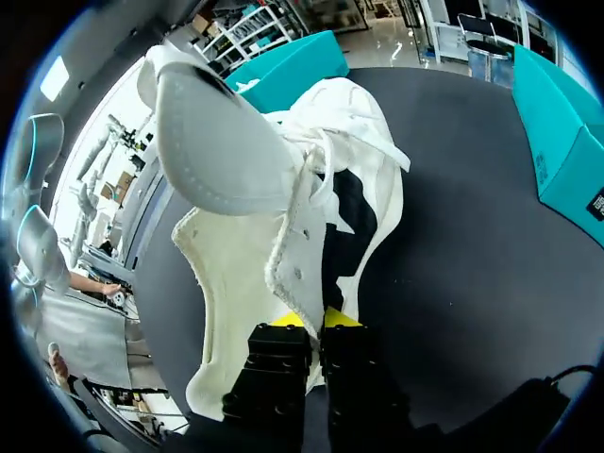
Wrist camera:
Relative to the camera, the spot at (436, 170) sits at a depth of 21.5 cm.
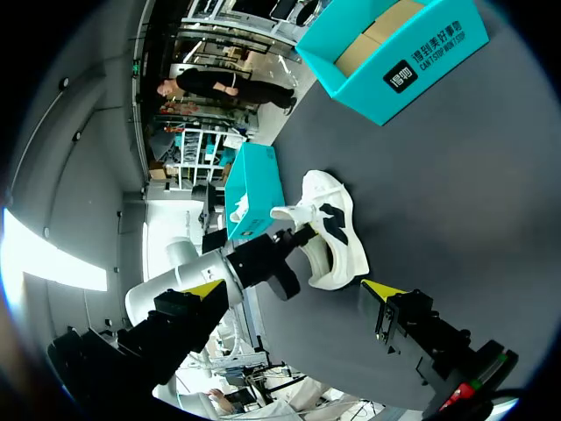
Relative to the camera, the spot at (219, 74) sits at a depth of 141.4 cm.
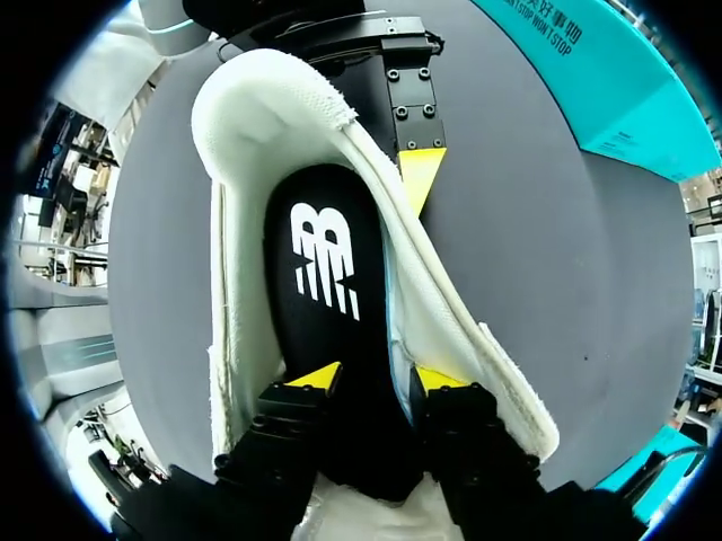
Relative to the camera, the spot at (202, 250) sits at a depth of 16.3 cm.
